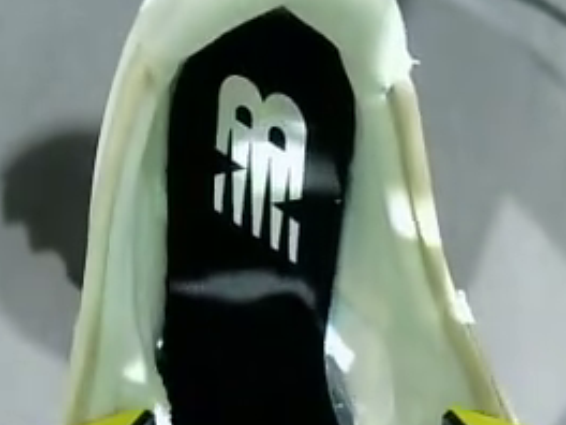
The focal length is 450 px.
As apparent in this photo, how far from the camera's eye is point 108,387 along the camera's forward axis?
0.10 m

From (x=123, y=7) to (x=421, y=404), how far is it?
183mm

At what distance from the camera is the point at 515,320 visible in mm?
228

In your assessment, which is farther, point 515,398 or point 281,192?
point 515,398

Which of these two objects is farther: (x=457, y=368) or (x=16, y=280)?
(x=16, y=280)

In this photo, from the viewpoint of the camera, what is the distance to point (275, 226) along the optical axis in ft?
0.49

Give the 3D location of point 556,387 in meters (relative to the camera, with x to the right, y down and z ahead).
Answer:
(0.182, 0.113, 0.246)

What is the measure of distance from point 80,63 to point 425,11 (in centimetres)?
15.5

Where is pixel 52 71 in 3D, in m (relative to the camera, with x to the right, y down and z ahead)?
(-0.096, -0.060, 0.167)

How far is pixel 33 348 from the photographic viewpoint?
0.18 m

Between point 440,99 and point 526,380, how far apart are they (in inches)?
7.01

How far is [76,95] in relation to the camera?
0.17 m

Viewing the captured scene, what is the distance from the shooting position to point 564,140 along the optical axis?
0.22 m

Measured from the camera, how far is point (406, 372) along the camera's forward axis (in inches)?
4.69

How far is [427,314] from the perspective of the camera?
11.1cm

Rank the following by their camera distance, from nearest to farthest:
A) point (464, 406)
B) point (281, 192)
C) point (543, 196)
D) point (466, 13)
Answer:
point (464, 406), point (281, 192), point (466, 13), point (543, 196)

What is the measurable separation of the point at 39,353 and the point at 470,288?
0.706 feet

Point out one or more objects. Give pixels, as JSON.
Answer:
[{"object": "shoe", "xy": [249, 39]}]
